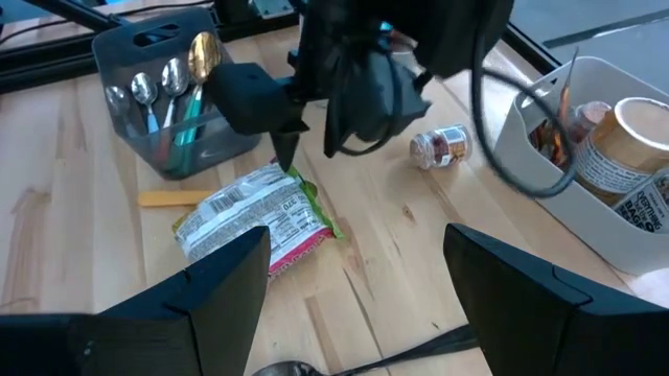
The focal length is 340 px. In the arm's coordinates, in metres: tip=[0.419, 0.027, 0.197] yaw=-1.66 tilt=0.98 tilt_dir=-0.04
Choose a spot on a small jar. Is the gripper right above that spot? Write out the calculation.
Small jar: at (440, 147)
Spot straight below the gripper: (364, 354)
Gap right in the picture ≈ 0.089 m
Gap up in the picture ≈ 0.189 m
Picture right, in the arm's axes = (cos(yaw), sin(yaw)) = (cos(-1.66), sin(-1.66)) = (-0.089, -0.996)
Picture up, in the arm's axes = (-sin(yaw), cos(yaw)) = (0.996, -0.089)
Move = gap right × picture right + gap up × picture up = 0.089 × (-0.089, -0.996) + 0.189 × (0.996, -0.089) = (0.180, -0.105) m
New position = tip + move = (0.419, 0.027) + (0.180, -0.105) = (0.599, -0.078) m
Distance to move = √(0.180² + (-0.105)²) = 0.208 m
Lined up (within 0.02 m)? 0.208 ≥ 0.02, so no
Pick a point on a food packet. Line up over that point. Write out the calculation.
Food packet: at (268, 198)
Spot straight below the gripper: (364, 354)
Gap right in the picture ≈ -0.079 m
Gap up in the picture ≈ 0.119 m
Picture right, in the arm's axes = (cos(yaw), sin(yaw)) = (cos(-1.66), sin(-1.66)) = (-0.089, -0.996)
Picture up, in the arm's axes = (-sin(yaw), cos(yaw)) = (0.996, -0.089)
Move = gap right × picture right + gap up × picture up = -0.079 × (-0.089, -0.996) + 0.119 × (0.996, -0.089) = (0.126, 0.068) m
New position = tip + move = (0.419, 0.027) + (0.126, 0.068) = (0.545, 0.095) m
Distance to move = √(0.126² + 0.068²) = 0.143 m
Already lined up (within 0.02 m)? 0.143 ≥ 0.02, so no
